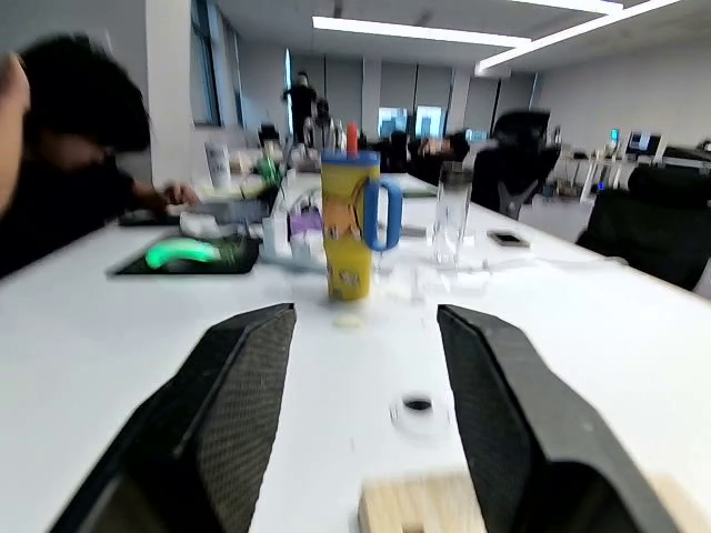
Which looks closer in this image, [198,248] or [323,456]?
[323,456]

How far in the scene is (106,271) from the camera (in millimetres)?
586

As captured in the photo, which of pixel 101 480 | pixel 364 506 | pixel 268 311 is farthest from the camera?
pixel 364 506

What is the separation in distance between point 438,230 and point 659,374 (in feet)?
1.358

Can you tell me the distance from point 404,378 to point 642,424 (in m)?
0.218

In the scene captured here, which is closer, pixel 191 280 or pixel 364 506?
pixel 364 506

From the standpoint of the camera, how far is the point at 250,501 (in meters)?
0.068

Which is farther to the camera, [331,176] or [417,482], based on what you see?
[331,176]

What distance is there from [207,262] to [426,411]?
0.509 metres

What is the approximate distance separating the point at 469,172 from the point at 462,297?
9.75 inches

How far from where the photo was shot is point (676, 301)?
559 mm

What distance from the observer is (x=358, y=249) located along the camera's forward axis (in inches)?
19.05

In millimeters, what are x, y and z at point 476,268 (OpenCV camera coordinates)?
(227, -43, 671)

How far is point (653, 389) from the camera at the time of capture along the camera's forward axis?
1.152 ft

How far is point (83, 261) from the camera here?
2.060 feet

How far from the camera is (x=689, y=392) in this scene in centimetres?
34.7

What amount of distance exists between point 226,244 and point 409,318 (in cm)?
46.5

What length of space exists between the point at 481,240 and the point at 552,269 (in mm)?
203

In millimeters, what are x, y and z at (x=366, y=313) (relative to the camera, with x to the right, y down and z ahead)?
(5, 35, 486)

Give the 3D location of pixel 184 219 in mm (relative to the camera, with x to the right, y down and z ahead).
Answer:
(-439, -174, 833)

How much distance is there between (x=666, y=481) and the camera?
230mm

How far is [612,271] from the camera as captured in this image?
68.4cm

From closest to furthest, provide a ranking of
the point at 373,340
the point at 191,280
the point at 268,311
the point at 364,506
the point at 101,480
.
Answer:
the point at 101,480 → the point at 268,311 → the point at 364,506 → the point at 373,340 → the point at 191,280
